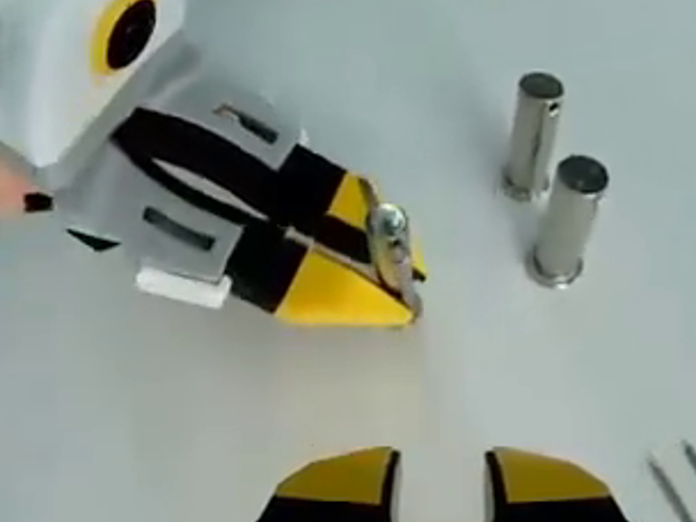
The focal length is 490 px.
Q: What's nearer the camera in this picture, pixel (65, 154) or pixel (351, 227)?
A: pixel (65, 154)
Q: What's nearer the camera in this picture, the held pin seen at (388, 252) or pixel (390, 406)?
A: held pin seen at (388, 252)
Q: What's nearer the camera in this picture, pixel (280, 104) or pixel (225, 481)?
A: pixel (225, 481)
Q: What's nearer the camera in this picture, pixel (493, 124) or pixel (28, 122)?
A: pixel (28, 122)
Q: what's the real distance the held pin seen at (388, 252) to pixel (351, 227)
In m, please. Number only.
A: 0.027
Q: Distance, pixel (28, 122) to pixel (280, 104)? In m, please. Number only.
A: 0.205
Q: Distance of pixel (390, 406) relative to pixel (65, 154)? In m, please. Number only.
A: 0.148
